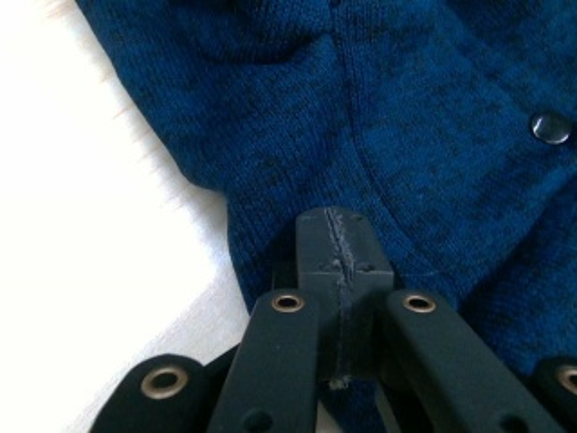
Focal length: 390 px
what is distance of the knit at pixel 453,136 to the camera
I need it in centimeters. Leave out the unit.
12.1
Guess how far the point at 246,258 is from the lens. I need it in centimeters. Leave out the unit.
9.4
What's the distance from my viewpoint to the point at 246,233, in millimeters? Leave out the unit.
93
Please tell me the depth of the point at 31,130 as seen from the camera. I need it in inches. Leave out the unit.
5.0
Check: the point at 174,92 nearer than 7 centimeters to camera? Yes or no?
no
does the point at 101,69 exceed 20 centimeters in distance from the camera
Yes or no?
no
